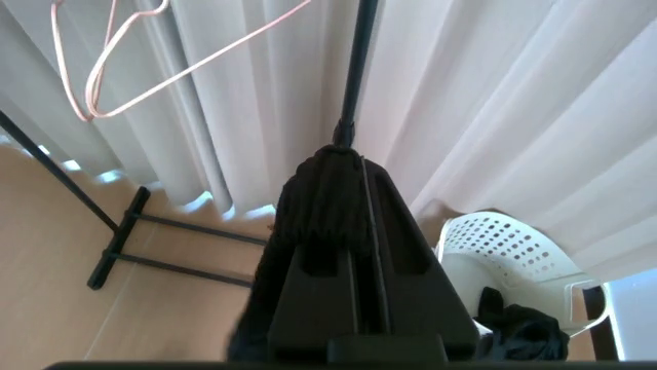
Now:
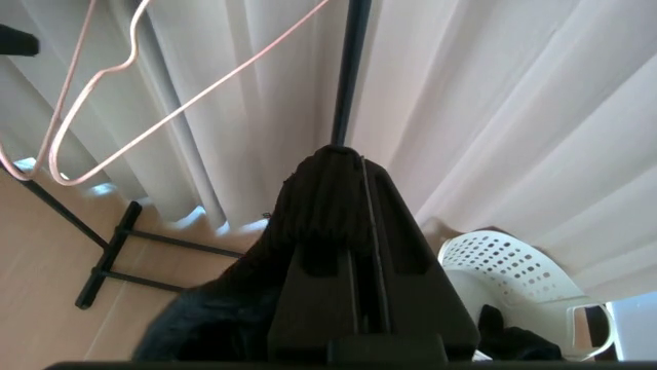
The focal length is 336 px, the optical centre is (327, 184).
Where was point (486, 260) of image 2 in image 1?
[486, 242]
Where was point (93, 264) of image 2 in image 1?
[104, 247]
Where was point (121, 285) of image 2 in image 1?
[131, 267]
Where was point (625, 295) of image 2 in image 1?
[623, 274]
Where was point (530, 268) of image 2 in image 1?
[529, 249]
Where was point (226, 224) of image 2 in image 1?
[233, 208]
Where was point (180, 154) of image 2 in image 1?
[189, 137]
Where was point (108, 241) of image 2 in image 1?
[118, 223]
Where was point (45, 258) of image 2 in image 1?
[57, 241]
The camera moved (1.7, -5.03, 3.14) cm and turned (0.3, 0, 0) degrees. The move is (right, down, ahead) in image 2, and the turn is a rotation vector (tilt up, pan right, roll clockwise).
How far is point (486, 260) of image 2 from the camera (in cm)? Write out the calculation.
In image 1: (486, 242)
Lens distortion: small
Without the rotation = (486, 242) rotated by (-0.3, 0, 0) degrees = (486, 244)
Shift in y = 244 - 260 = -16 px
Pixels from centre = 244 - 184 = 60 px
Depth = (focal length * move down - pixels from centre * move ahead) / shift = (336 * (-5.03) - 60 * 3.14) / (-16) = (-1690.08 - 188.4) / (-16) = -1878.48 / (-16) = 117.4 cm
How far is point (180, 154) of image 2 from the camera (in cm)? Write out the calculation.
In image 1: (189, 137)
Lens distortion: small
Without the rotation = (189, 137) rotated by (-0.3, 0, 0) degrees = (189, 139)
Shift in y = 139 - 154 = -15 px
Pixels from centre = 139 - 184 = -45 px
Depth = (focal length * move down - pixels from centre * move ahead) / shift = (336 * (-5.03) - (-45) * 3.14) / (-15) = (-1690.08 - (-141.3)) / (-15) = -1548.78 / (-15) = 103.3 cm
